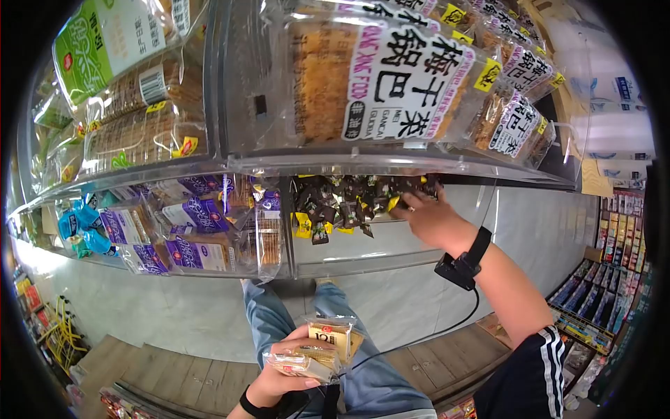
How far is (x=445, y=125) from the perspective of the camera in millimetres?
93

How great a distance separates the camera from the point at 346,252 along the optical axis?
3.160ft

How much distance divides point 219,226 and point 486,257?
333 millimetres

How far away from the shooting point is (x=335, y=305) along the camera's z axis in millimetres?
753

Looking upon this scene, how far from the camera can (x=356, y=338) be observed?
0.222 metres

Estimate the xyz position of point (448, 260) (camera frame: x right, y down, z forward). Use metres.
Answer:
(0.162, 0.067, 0.276)

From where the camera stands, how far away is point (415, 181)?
382mm

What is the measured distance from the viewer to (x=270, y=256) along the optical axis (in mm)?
227

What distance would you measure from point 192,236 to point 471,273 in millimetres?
355

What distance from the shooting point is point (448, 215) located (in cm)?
29.8

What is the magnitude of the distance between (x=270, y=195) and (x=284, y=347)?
166 mm

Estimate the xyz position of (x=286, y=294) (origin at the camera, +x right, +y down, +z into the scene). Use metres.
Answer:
(-0.248, 0.400, 0.996)

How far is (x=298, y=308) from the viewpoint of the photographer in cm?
99.9

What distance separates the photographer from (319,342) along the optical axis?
202mm

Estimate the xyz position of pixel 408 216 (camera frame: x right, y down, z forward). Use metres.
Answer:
(0.123, 0.004, 0.358)

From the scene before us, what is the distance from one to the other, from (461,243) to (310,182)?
0.797 ft
